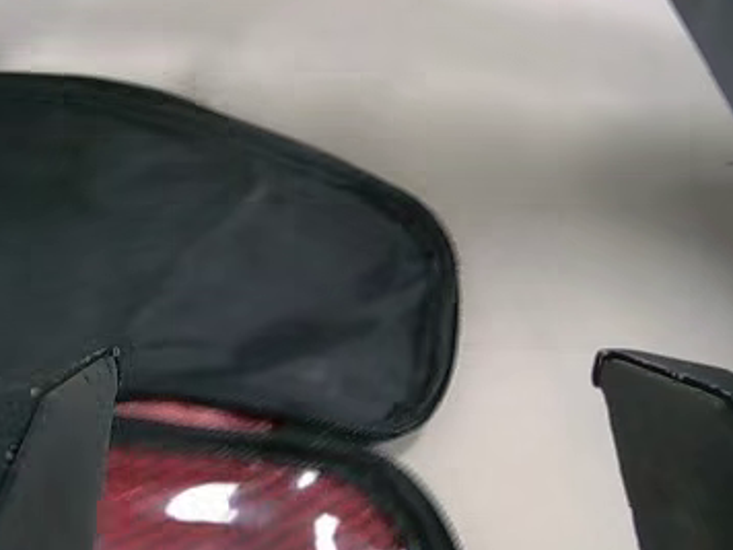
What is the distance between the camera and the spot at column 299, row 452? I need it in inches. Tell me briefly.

Along the camera's viewing axis, the spot at column 299, row 452 is 8.7 inches out.

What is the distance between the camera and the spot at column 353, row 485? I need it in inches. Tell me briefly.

Along the camera's viewing axis, the spot at column 353, row 485 is 8.5 inches out.

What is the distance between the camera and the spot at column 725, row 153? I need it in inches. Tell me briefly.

Along the camera's viewing axis, the spot at column 725, row 153 is 15.0 inches out.

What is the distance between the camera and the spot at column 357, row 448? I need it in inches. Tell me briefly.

Along the camera's viewing axis, the spot at column 357, row 448 is 8.9 inches out.

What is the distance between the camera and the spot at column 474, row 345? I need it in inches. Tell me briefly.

Along the camera's viewing axis, the spot at column 474, row 345 is 11.1 inches out.

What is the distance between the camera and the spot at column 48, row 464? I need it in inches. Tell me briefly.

Along the camera's viewing axis, the spot at column 48, row 464 is 2.8 inches out.

